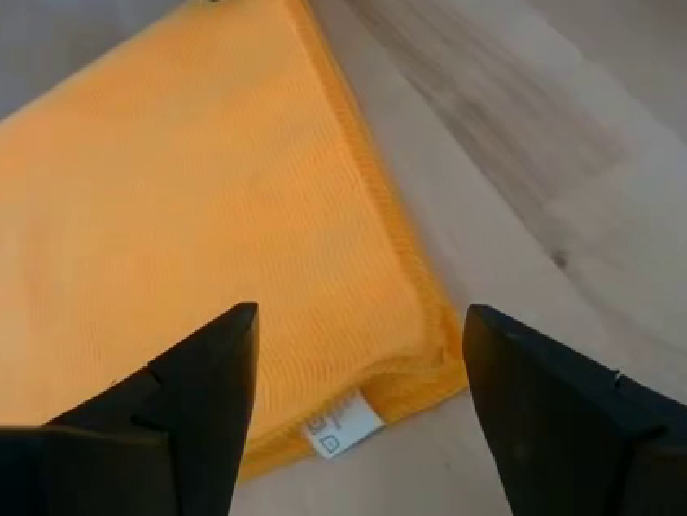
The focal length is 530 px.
how far is the orange towel at (173, 194) in front of gripper along the direction its pointing
(in millimetres) -> 108 mm.
Lateral shift needed to align the end effector with the orange towel at (173, 194)? (in millimetres) -> 68 mm left.
